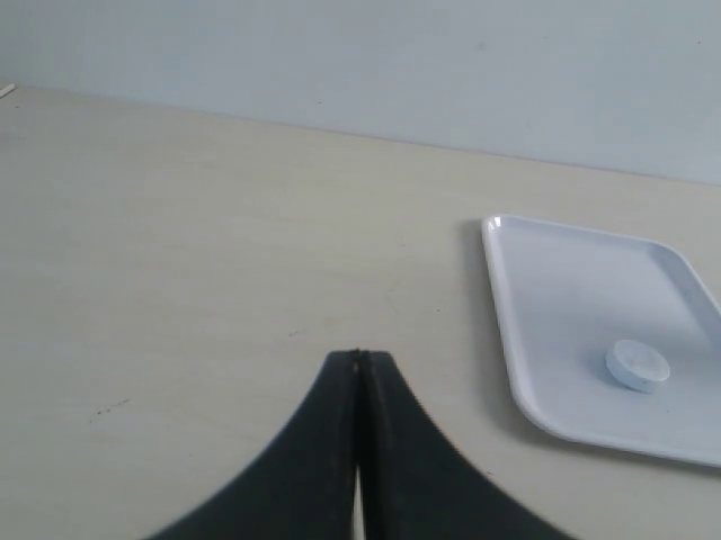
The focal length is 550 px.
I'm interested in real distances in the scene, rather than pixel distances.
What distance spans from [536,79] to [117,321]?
51.9cm

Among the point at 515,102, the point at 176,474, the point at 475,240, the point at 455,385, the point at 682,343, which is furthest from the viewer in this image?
the point at 515,102

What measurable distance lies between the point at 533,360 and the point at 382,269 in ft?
0.449

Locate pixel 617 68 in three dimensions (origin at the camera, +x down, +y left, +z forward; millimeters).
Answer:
(-202, -295, 638)

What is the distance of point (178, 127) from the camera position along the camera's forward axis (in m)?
0.622

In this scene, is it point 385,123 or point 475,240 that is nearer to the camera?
point 475,240

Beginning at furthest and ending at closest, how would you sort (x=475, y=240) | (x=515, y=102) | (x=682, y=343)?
(x=515, y=102) → (x=475, y=240) → (x=682, y=343)

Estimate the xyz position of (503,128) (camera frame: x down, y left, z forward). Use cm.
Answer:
(-14.3, -17.7, 68.2)

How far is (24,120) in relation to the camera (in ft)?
1.903

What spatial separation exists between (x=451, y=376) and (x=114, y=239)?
27.9 centimetres

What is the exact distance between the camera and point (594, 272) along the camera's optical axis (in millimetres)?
503

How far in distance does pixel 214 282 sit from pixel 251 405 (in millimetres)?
117

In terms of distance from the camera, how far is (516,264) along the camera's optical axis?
0.495 m

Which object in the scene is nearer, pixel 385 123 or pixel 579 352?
pixel 579 352

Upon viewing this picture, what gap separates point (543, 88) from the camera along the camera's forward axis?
0.653 meters

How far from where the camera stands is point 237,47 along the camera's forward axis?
619 mm

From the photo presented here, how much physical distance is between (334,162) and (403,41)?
0.155 m

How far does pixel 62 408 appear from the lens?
31.0cm

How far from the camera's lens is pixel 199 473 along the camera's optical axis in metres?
0.291

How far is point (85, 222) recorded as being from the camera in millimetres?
452

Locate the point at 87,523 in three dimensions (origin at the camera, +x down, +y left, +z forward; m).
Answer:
(0.131, 0.127, 0.262)

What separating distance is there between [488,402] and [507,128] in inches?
16.43

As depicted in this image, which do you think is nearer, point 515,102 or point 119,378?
point 119,378
